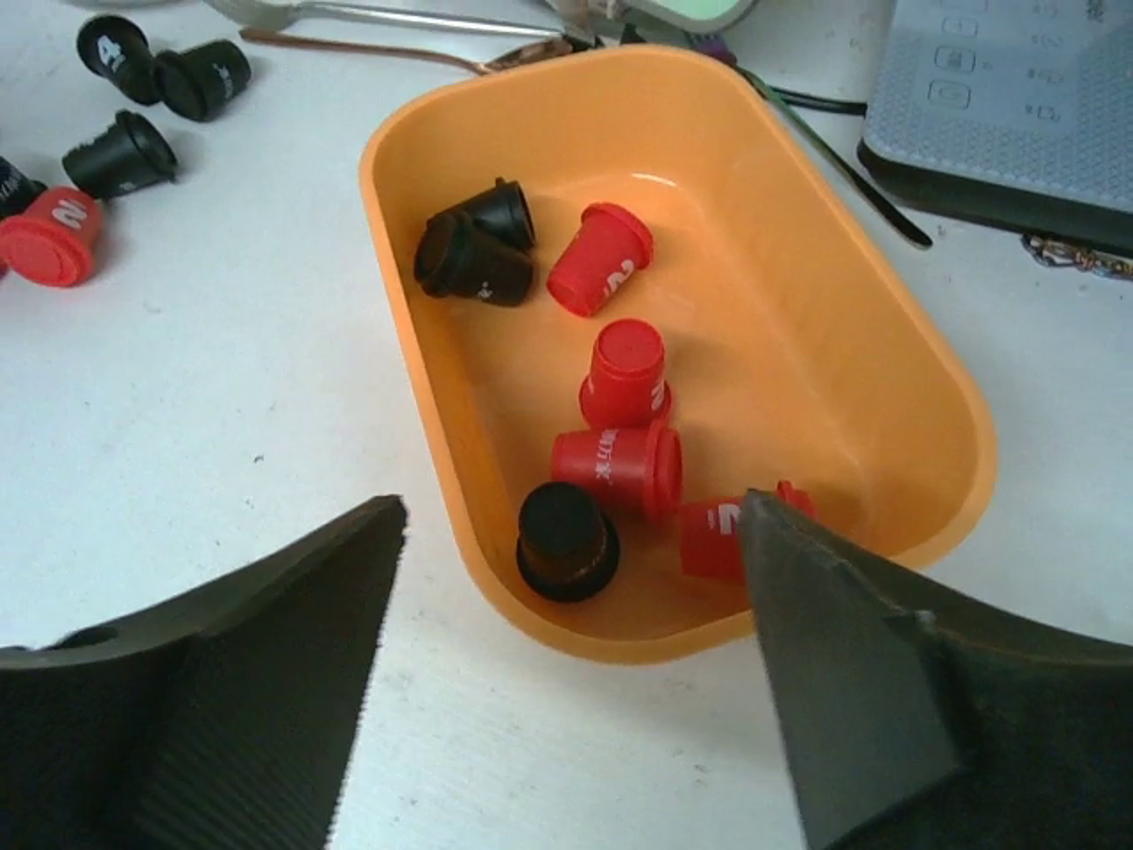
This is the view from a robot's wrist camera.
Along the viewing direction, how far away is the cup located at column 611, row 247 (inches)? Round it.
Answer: Depth: 11 inches.
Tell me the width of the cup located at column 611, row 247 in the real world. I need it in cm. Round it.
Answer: I'd estimate 3 centimeters.
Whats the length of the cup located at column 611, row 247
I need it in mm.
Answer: around 47 millimeters
